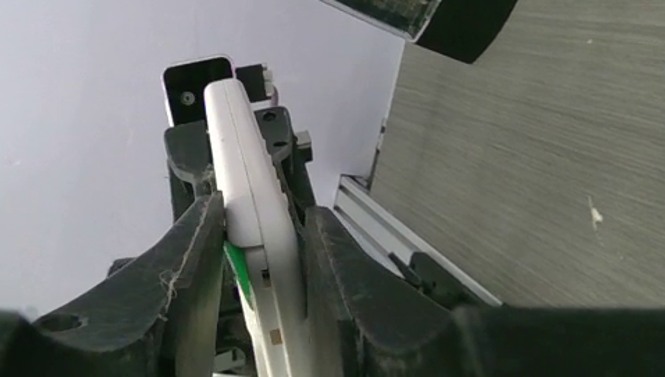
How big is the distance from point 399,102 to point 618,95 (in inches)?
11.65

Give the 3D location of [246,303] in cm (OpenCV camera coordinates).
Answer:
(-2.3, 3.0, 15.9)

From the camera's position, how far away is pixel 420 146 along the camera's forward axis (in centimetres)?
64.9

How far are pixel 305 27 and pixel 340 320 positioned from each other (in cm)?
67.7

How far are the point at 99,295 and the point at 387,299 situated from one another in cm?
4.1

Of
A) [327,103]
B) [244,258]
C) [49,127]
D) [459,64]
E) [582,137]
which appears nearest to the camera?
[244,258]

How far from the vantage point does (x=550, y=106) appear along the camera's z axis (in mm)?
486

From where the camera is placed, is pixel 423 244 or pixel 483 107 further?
pixel 423 244

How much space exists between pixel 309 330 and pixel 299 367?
18 millimetres

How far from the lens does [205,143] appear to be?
0.960ft

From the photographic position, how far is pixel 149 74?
675 mm

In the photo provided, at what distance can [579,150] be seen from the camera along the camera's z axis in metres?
0.456

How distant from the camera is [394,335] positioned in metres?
0.072

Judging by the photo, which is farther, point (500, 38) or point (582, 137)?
point (500, 38)

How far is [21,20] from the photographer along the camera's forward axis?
0.607m

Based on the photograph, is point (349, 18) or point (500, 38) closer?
point (500, 38)

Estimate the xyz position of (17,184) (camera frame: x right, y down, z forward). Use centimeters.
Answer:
(-36.4, -0.4, 66.4)

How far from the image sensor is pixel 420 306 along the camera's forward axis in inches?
3.40

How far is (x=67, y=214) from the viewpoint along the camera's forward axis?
2.285 ft

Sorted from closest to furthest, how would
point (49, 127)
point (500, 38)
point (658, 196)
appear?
point (658, 196) → point (500, 38) → point (49, 127)

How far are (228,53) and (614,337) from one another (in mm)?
698

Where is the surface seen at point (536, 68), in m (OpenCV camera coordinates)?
(0.165, -0.098, 0.501)

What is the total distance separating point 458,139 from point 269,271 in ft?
1.537
